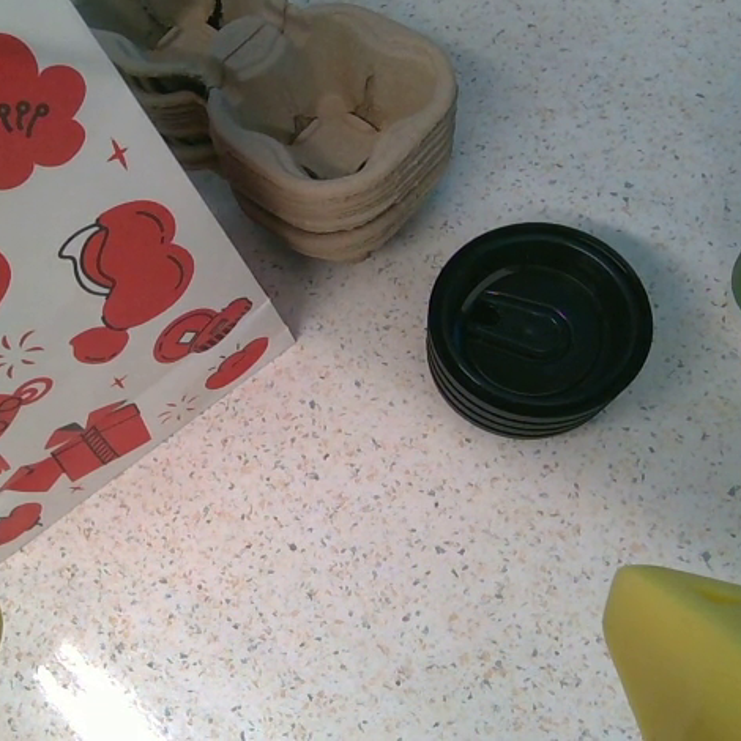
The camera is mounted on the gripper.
In the camera view, which side of the glossy round black lid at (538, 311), left or right, faces toward the gripper?
Answer:
left
If the glossy round black lid were slid right in the camera's view with the gripper held still, would the two get closer?
Answer:
no
